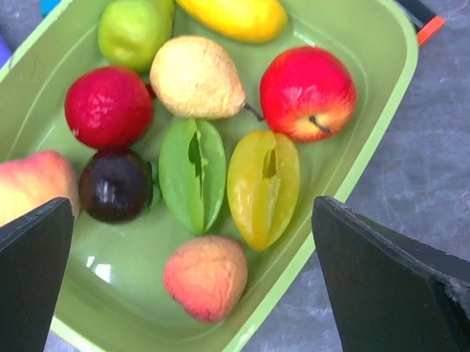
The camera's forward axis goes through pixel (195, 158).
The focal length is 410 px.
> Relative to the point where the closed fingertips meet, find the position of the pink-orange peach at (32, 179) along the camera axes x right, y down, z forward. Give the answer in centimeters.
(-12.2, -0.1, 16.2)
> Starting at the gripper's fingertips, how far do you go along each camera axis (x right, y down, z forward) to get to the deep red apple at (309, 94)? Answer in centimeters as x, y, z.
(8.9, -6.6, 16.9)
